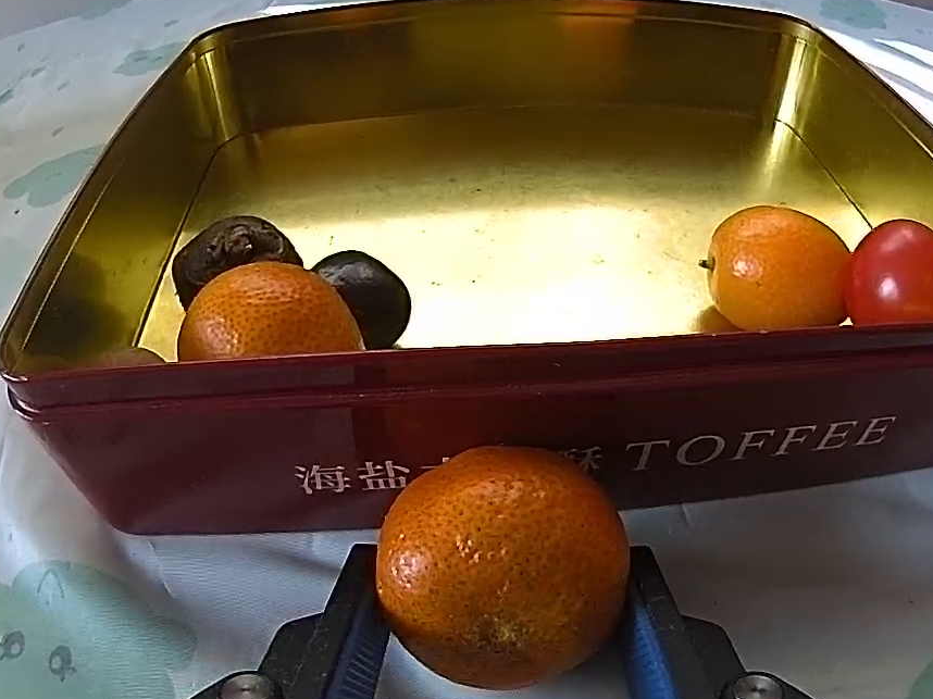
* **grip width for the orange at [504, 548]:** 4 cm
* **camera depth of the red tomato:** 12 cm
* **the orange at [504, 548] camera distance:** 9 cm
